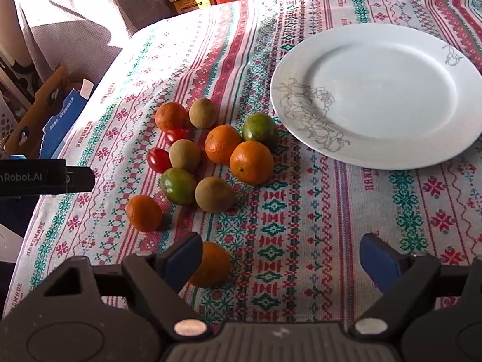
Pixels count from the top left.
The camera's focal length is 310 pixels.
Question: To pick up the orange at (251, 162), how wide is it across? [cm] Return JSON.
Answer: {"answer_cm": 3.2}

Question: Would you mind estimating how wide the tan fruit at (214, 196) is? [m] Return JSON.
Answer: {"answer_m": 0.028}

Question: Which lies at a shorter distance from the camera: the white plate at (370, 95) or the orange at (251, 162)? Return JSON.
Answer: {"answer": "orange"}

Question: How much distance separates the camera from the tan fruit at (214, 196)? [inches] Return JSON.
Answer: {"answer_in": 8.4}

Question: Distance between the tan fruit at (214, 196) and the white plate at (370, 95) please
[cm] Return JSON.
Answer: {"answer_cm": 16.3}

